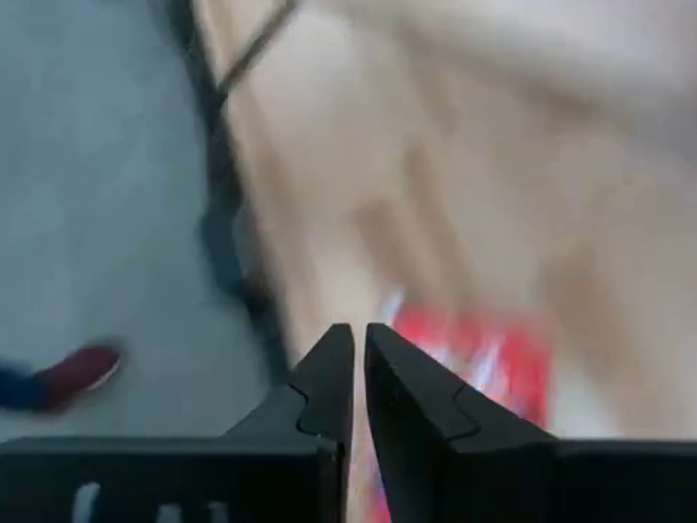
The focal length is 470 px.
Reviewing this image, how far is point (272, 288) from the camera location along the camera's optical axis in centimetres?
26.2

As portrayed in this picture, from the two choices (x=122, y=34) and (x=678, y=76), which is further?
(x=122, y=34)

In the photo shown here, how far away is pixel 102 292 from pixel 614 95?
45.05 inches

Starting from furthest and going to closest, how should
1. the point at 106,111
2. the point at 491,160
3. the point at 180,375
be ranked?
the point at 106,111 > the point at 180,375 > the point at 491,160

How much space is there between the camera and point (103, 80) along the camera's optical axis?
4.251ft

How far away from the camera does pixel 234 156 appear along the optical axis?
30.6cm

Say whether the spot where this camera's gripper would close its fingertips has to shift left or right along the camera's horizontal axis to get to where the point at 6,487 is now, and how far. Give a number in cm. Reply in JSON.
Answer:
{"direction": "left", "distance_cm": 2.8}

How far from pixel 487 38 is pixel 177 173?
1021mm

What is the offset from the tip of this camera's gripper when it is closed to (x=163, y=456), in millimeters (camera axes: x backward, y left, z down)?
(77, 16, -5)

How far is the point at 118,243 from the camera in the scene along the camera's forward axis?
1.152 m

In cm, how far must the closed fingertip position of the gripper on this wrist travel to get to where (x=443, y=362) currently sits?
16.1

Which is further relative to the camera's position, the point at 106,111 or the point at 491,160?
the point at 106,111

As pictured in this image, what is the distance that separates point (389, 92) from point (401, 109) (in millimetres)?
15

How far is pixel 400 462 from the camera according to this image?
0.074m

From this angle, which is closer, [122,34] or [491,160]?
[491,160]

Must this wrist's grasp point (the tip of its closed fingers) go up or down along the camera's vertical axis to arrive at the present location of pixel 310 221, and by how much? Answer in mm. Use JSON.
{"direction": "up", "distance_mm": 44}

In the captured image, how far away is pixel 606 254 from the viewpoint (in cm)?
26.8

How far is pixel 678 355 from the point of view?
25.1 cm

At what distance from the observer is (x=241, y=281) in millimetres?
231

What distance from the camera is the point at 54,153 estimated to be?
1244mm

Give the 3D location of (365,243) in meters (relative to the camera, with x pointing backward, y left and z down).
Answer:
(-0.281, -0.009, -0.011)

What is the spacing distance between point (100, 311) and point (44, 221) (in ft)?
1.034

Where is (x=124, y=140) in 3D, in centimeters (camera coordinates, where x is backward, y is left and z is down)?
(-123.2, 60.7, -32.8)

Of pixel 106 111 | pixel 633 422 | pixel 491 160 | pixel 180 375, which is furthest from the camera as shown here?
pixel 106 111

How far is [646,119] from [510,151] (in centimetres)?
8.2

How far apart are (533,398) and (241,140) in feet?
0.765

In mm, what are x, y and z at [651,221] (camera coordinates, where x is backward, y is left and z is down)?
(-272, -168, -22)
